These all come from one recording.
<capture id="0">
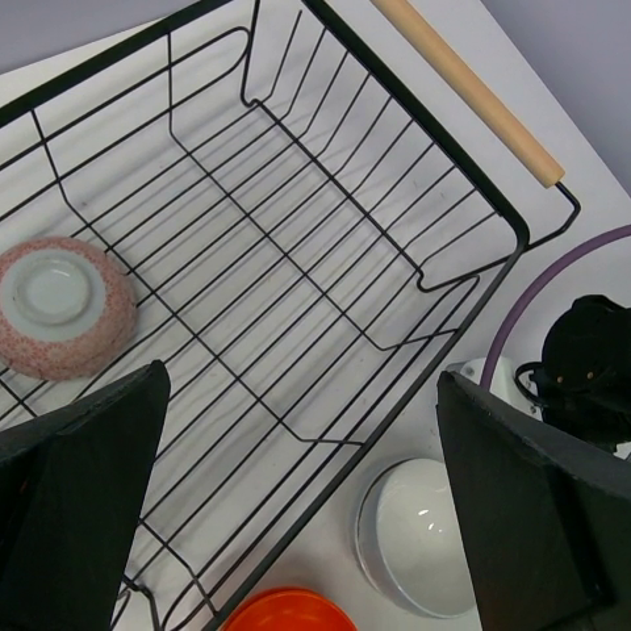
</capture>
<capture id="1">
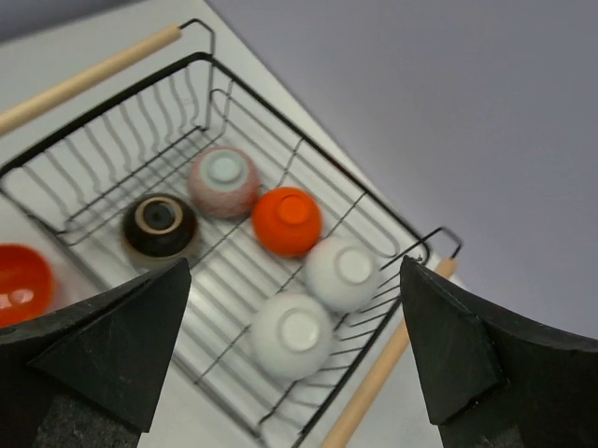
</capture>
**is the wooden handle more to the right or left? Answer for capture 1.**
Left.

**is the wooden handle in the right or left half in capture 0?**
Right.

